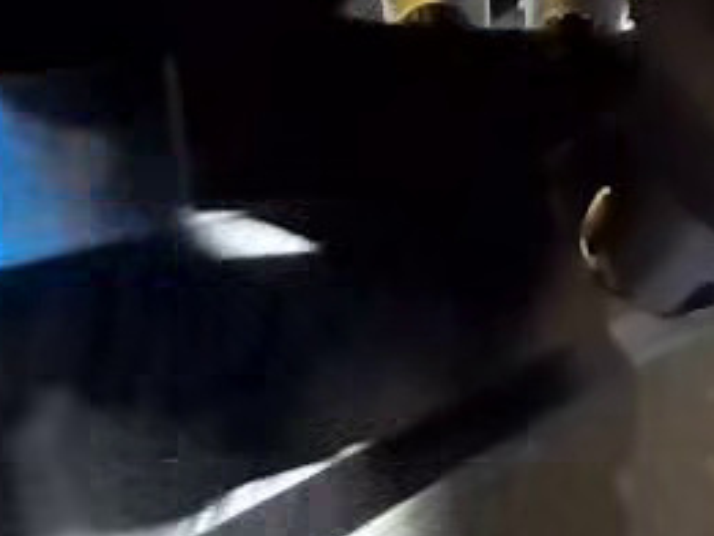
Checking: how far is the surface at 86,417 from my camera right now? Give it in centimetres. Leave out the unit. 15.7
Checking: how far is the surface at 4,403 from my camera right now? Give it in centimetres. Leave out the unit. 15.6
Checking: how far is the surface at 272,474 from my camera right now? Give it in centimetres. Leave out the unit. 15.5
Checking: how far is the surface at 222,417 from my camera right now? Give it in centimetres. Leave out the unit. 15.8
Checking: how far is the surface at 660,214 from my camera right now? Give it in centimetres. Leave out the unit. 10.2
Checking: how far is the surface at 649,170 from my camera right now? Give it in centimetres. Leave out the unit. 9.9
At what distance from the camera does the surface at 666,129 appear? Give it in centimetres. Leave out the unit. 9.0
